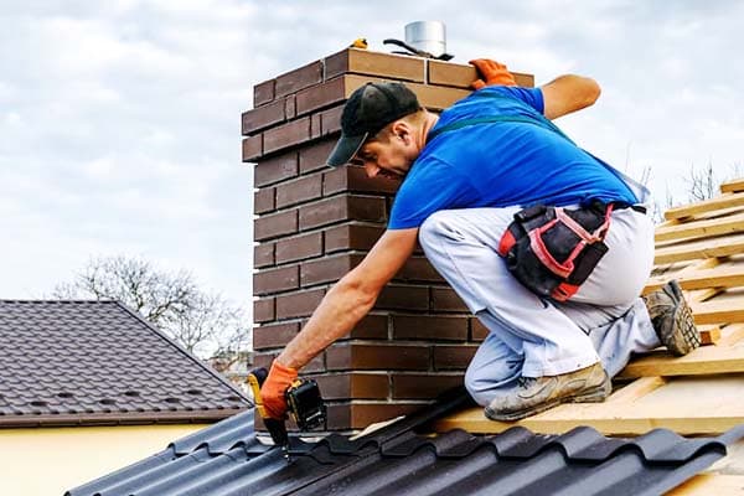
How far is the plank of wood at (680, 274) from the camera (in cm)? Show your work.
Edges: (646, 285), (721, 261)
Physical span: about 37.4 cm
Span in the image = sqrt((721 - 646)^2 + (285 - 261)^2) = 79 px
Focal length: about 1210 px
Depth = focal length * physical span / span in the image = 1210 * 37.4 / 79 = 572.8 cm
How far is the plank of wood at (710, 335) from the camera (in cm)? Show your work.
Edges: (699, 335), (720, 335)
Physical span: about 8.1 cm
Span in the image = 720 - 699 = 21 px
Depth = focal length * physical span / span in the image = 1210 * 8.1 / 21 = 466.7 cm
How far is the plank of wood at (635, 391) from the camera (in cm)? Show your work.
Edges: (612, 403), (661, 377)
Physical span: about 20.0 cm
Span in the image = sqrt((661 - 612)^2 + (403 - 377)^2) = 55 px
Depth = focal length * physical span / span in the image = 1210 * 20.0 / 55 = 440.0 cm
